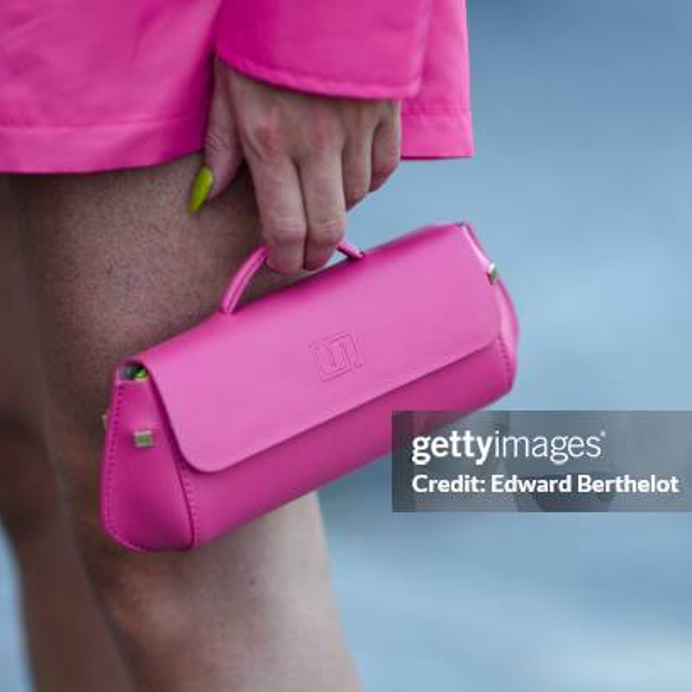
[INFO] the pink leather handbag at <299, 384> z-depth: 1.044 m
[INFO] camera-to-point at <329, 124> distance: 0.978 m
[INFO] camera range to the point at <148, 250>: 1.007 m
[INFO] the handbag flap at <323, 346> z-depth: 1.050 m
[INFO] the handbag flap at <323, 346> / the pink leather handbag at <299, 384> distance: 0.024 m
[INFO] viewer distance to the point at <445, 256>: 1.098 m
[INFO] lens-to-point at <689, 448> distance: 1.300 m
